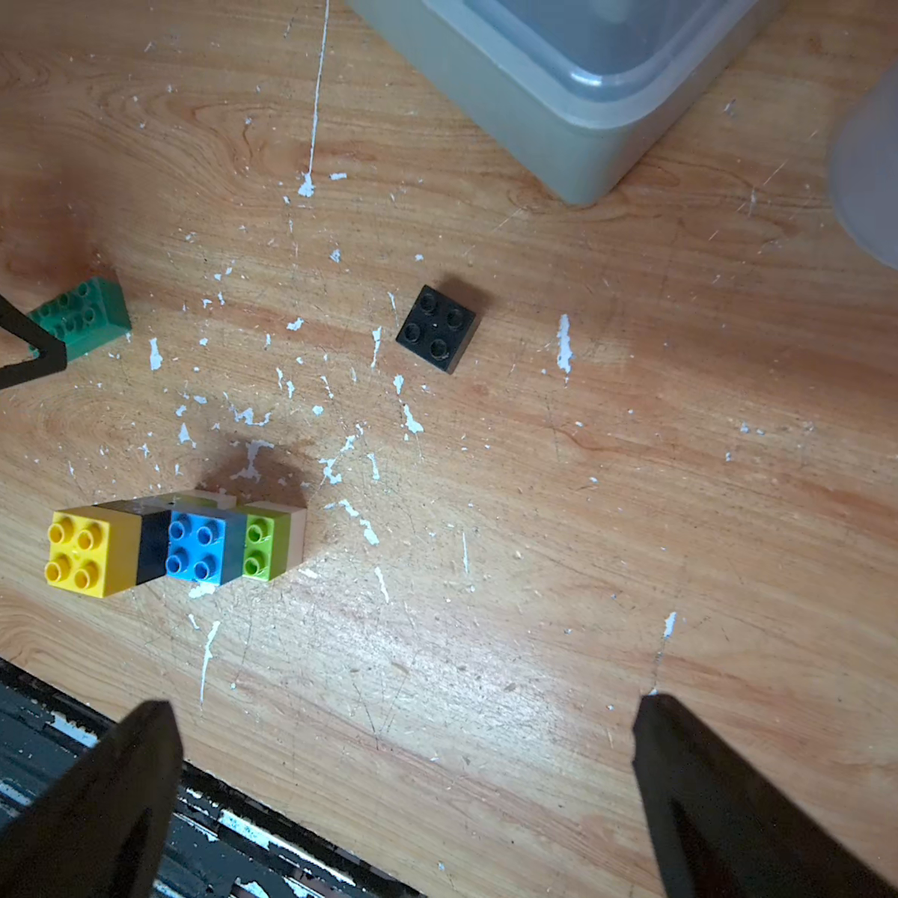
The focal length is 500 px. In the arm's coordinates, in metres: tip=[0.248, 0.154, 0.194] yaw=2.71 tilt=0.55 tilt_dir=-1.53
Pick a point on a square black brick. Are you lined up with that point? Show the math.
Square black brick: at (438, 328)
Where the gripper would land: (500, 547)
Offset right in the image: about -0.031 m
Offset up in the image: about 0.107 m
Image right, in the arm's axes = (cos(yaw), sin(yaw)) = (cos(2.71), sin(2.71)) = (-0.908, 0.418)
Image up, in the arm's axes = (-sin(yaw), cos(yaw)) = (-0.418, -0.908)
Move = offset right * image right + offset up * image up = -0.031 * (-0.908, 0.418) + 0.107 * (-0.418, -0.908) = (-0.017, -0.110) m
Target = tip + move = (0.248, 0.154) + (-0.017, -0.110) = (0.231, 0.044) m
Length of the move = sqrt((-0.017)^2 + (-0.110)^2) = 0.111 m
Lined up (within 0.02 m)? 0.111 >= 0.02, so no
